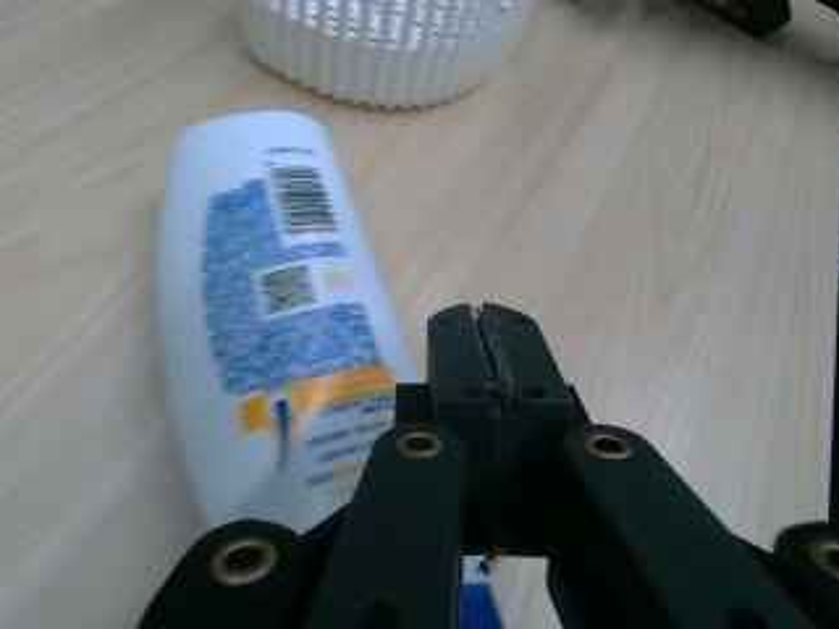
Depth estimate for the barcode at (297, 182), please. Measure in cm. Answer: About 16 cm
